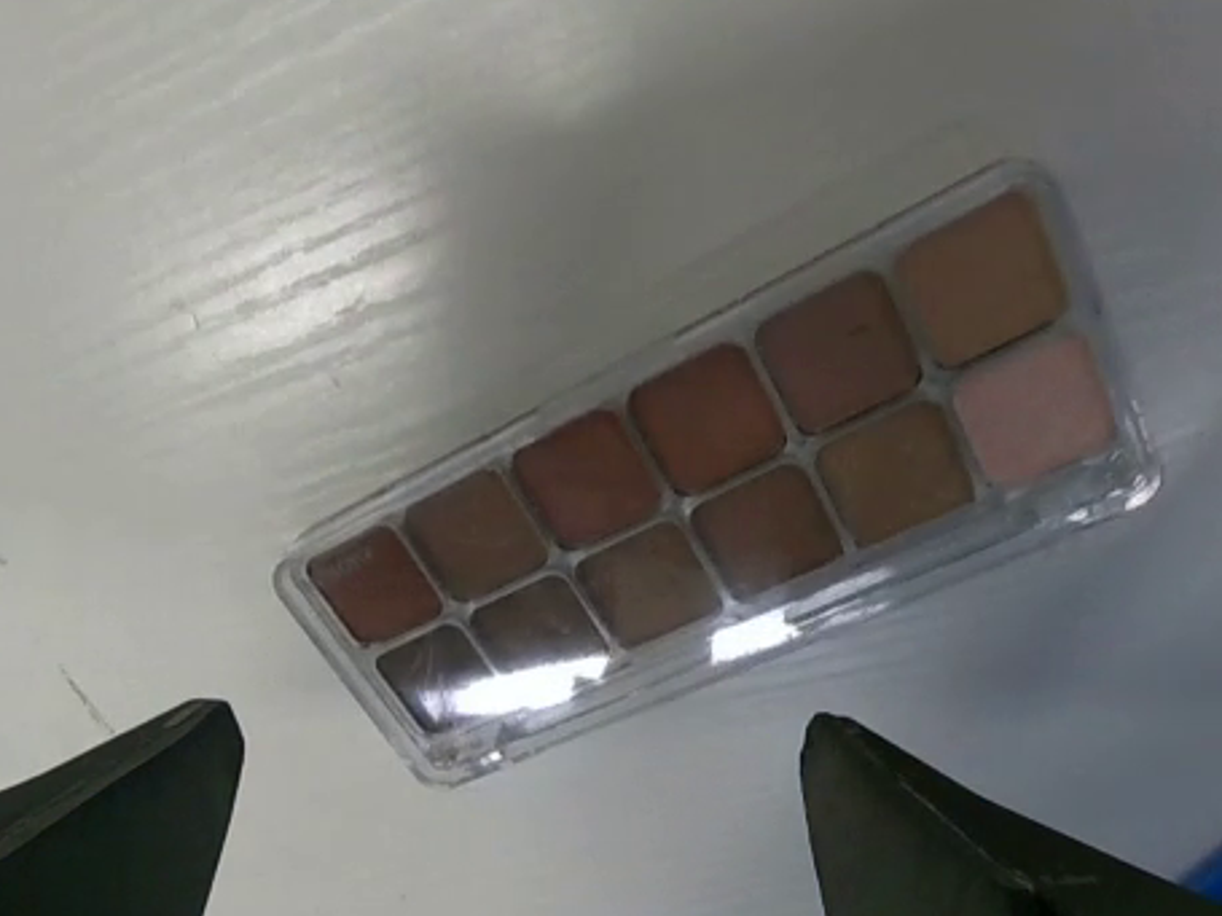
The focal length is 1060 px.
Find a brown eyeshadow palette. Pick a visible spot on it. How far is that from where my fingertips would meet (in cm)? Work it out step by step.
Where the fingertips would meet: pixel (512, 732), depth ~ 14.9 cm
Brown eyeshadow palette: pixel (906, 415), depth ~ 15.4 cm
Forward = object depth - fingertip depth = 15.4 - 14.9 = 0.5 cm
Right of the fingertips ~ 5.7 cm
Down from the fingertips ~ -4.6 cm
Distance = sqrt(forward**2 + right**2 + down**2) = sqrt(0.5**2 + 5.7**2 + (-4.6)**2) = 7.3 cm
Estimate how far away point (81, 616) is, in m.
0.197
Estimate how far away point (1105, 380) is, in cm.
14.8
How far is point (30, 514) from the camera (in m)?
0.187
